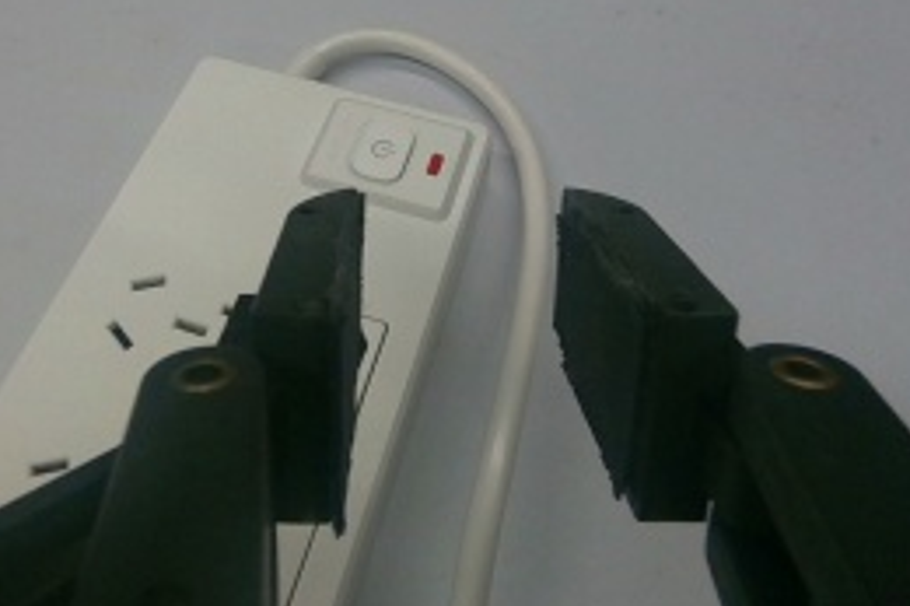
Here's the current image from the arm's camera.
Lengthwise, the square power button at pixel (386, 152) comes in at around 3.8 cm.
